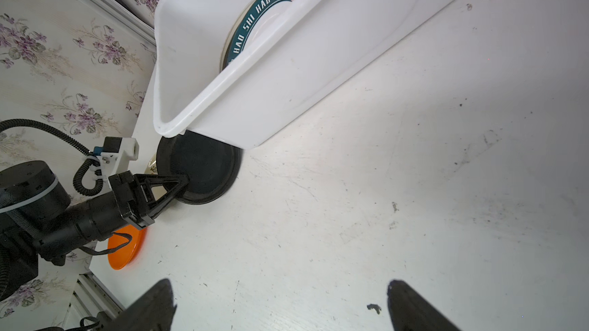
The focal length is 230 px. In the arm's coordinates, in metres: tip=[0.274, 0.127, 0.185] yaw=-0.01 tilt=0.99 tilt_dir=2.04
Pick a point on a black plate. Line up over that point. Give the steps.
Black plate: pixel (193, 155)
Going straight down, the gripper lands at: (378, 270)
Error right in the image ≈ -0.301 m
Error up in the image ≈ 0.183 m
Image right, in the arm's axes = (cos(yaw), sin(yaw)) = (cos(-0.01), sin(-0.01)) = (1.000, -0.010)
Image up, in the arm's axes = (-sin(yaw), cos(yaw)) = (0.010, 1.000)
Move = error right * image right + error up * image up = -0.301 * (1.000, -0.010) + 0.183 * (0.010, 1.000) = (-0.299, 0.186) m
Goal = tip + move = (0.274, 0.127) + (-0.299, 0.186) = (-0.025, 0.313) m
Length of the move = sqrt((-0.299)^2 + 0.186^2) = 0.352 m
Lined up before moving (within 0.02 m)? 0.352 >= 0.02, so no
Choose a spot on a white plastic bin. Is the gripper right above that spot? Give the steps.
White plastic bin: pixel (363, 2)
Going straight down, the gripper lands at: (378, 270)
Error right in the image ≈ 0.044 m, after correcting for the viewing angle (in raw pixels, the point is left of the landing spot)
Error up in the image ≈ 0.213 m
Image right, in the arm's axes = (cos(yaw), sin(yaw)) = (cos(-0.01), sin(-0.01)) = (1.000, -0.010)
Image up, in the arm's axes = (-sin(yaw), cos(yaw)) = (0.010, 1.000)
Move = error right * image right + error up * image up = 0.044 * (1.000, -0.010) + 0.213 * (0.010, 1.000) = (0.046, 0.213) m
Goal = tip + move = (0.274, 0.127) + (0.046, 0.213) = (0.320, 0.340) m
Length of the move = sqrt(0.046^2 + 0.213^2) = 0.218 m
Lined up (within 0.02 m)? 0.218 >= 0.02, so no
